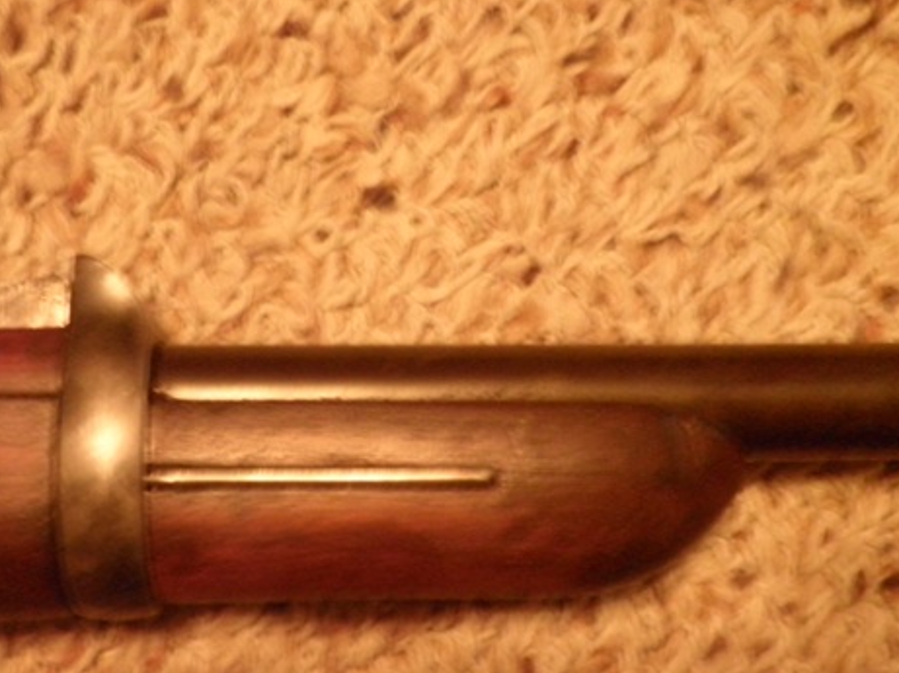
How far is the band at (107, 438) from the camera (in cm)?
17.5
